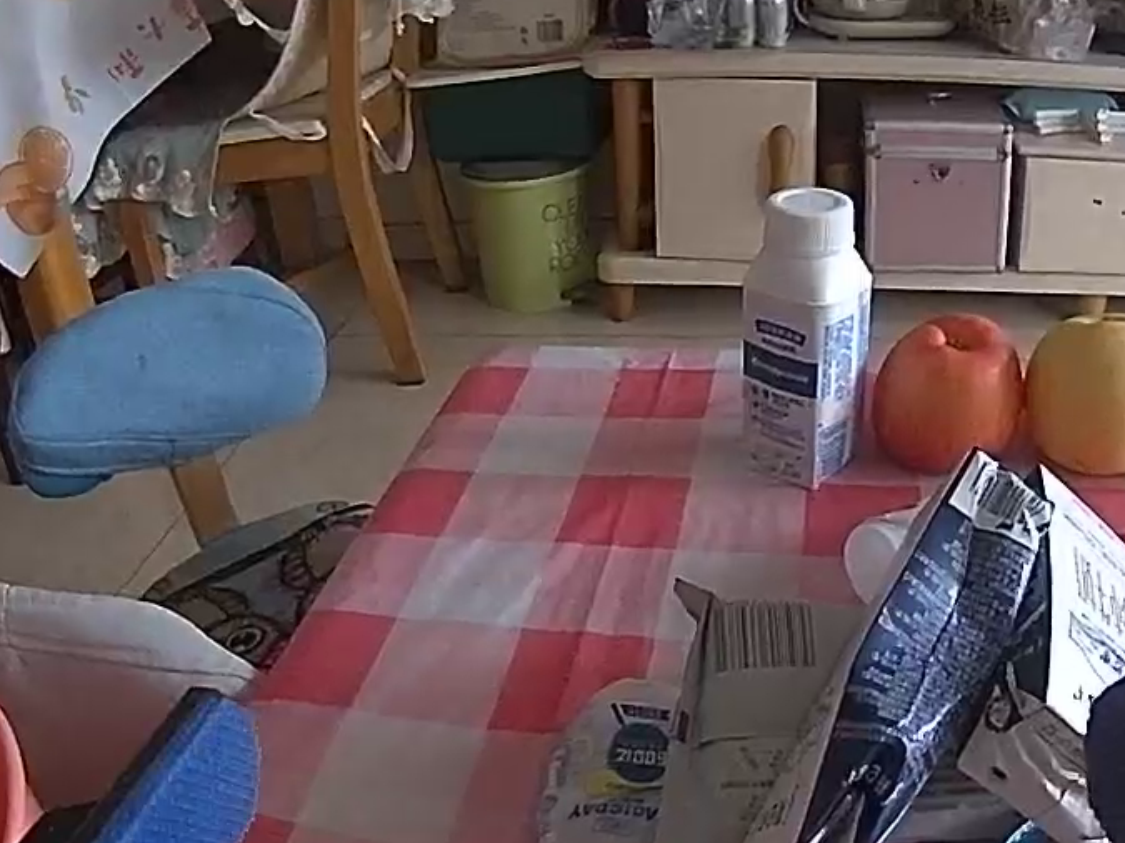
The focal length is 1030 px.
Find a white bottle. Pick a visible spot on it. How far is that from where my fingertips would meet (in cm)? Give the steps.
Where the fingertips would meet: pixel (678, 673), depth ~ 13.1 cm
White bottle: pixel (809, 340), depth ~ 44.7 cm
Ahead = object depth - fingertip depth = 44.7 - 13.1 = 31.6 cm
Right of the fingertips ~ 5.7 cm
Down from the fingertips ~ -6.4 cm
Distance = sqrt(ahead**2 + right**2 + down**2) = sqrt(31.6**2 + 5.7**2 + (-6.4)**2) = 32.7 cm
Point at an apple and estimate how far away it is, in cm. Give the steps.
Position in the image: (950, 390)
Edges: (872, 394), (1024, 394)
Apparent size = 1024 - 872 = 152 px
Actual size ~ 7.3 cm
Depth = focal length * actual size / apparent size = 1030 * 7.3 / 152 = 49.5 cm
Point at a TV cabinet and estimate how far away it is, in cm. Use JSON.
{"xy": [1092, 174], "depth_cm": 140.9}
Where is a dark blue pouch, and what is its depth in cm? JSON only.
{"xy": [909, 690], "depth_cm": 24.7}
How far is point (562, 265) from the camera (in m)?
1.68
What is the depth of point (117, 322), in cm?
67.9
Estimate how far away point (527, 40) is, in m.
1.55
